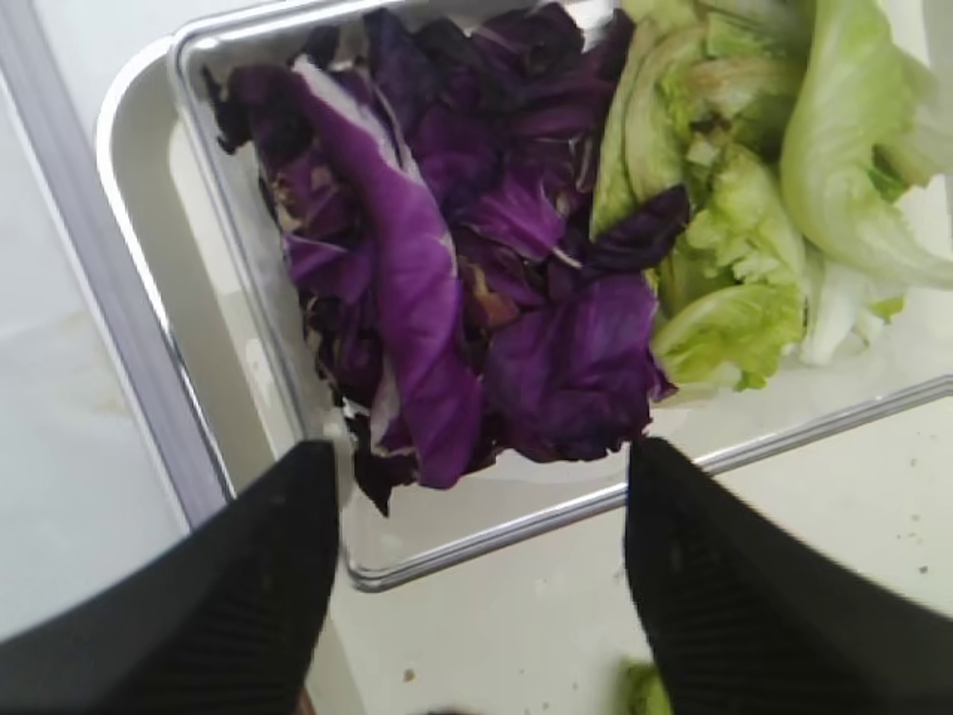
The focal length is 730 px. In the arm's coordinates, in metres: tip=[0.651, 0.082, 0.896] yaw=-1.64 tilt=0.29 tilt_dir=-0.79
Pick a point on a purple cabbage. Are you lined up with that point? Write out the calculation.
Purple cabbage: at (447, 300)
Spot straight below the gripper: (431, 397)
Offset right in the picture ≈ 0.003 m
Offset up in the picture ≈ 0.024 m
Picture right, in the arm's axes = (cos(yaw), sin(yaw)) = (cos(-1.64), sin(-1.64)) = (-0.069, -0.998)
Picture up, in the arm's axes = (-sin(yaw), cos(yaw)) = (0.998, -0.069)
Move = offset right · picture right + offset up · picture up = 0.003 · (-0.069, -0.998) + 0.024 · (0.998, -0.069) = (0.024, -0.005) m
Goal = tip + move = (0.651, 0.082) + (0.024, -0.005) = (0.675, 0.077) m
Length of the move = √(0.024² + (-0.005)²) = 0.025 m
Lined up (within 0.02 m)? 0.025 ≥ 0.02, so no
